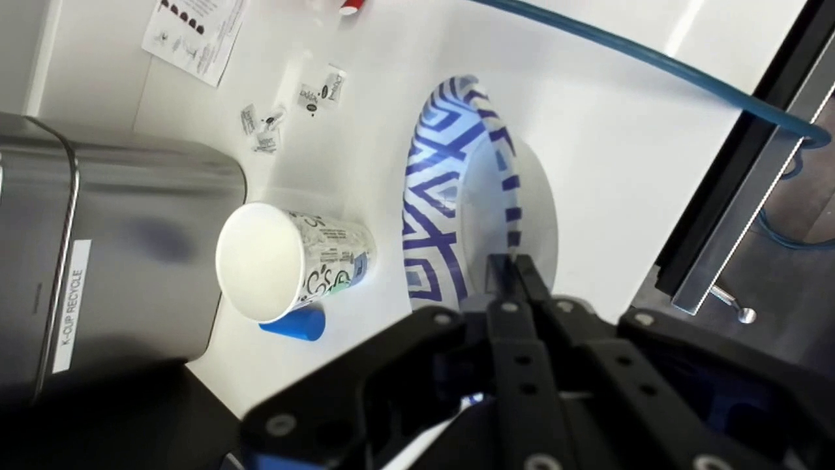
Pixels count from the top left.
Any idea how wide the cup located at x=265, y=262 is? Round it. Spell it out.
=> eight centimetres
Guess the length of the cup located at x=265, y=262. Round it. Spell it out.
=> eleven centimetres
